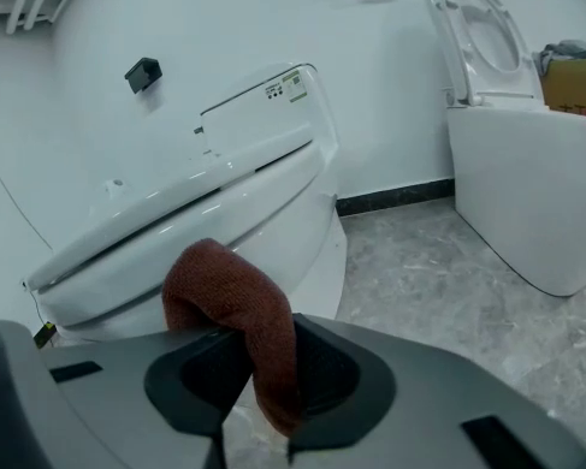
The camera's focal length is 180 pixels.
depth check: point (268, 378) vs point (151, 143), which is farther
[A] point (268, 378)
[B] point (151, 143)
B
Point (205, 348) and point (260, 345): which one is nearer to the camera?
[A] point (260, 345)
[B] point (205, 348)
B
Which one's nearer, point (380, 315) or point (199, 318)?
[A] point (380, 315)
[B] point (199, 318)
B
